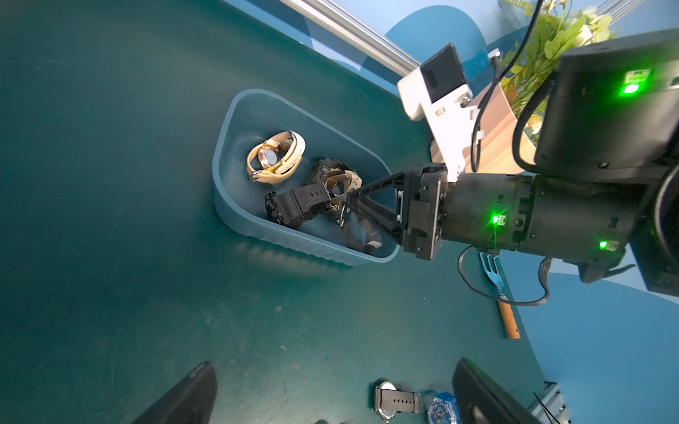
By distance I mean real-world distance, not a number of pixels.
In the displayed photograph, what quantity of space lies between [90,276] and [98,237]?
0.03 metres

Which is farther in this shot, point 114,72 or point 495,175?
point 114,72

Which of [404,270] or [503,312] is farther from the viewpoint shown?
[503,312]

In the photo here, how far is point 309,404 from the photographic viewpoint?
0.25 m

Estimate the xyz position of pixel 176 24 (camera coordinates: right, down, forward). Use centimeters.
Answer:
(-20.8, -24.6, 30.9)

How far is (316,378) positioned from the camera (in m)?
0.27

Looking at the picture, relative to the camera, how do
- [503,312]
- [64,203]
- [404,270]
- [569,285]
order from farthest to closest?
[569,285], [503,312], [404,270], [64,203]

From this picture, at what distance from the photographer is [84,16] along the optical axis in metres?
0.25

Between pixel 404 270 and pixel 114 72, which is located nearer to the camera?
pixel 114 72

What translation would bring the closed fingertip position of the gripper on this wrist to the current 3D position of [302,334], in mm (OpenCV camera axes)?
(-39, 67, 177)

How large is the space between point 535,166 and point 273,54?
1.329 feet

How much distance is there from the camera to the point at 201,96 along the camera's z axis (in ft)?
0.97

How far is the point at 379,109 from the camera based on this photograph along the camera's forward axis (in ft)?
1.72

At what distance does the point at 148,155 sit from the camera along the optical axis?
0.24 meters

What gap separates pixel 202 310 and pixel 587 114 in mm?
304

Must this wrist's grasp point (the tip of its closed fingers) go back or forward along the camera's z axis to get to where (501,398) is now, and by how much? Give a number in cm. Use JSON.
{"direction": "back", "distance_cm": 2.5}

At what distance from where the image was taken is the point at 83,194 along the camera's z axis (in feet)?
0.68

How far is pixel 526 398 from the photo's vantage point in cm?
48.4

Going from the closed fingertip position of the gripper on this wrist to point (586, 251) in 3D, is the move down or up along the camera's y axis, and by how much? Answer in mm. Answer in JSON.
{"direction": "up", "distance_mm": 36}

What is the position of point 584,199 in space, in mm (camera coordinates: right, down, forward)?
(142, -14, 135)

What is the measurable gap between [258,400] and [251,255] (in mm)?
134

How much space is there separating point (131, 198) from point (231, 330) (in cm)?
15.2

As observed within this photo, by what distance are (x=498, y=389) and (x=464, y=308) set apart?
1.483ft

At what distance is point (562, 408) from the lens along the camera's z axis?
0.54m

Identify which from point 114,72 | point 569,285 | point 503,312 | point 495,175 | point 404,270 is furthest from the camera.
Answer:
point 569,285

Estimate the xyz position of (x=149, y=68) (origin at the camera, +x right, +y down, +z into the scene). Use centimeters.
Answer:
(-21.3, -16.9, 27.2)

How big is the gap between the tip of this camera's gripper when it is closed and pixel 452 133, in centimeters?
15.8
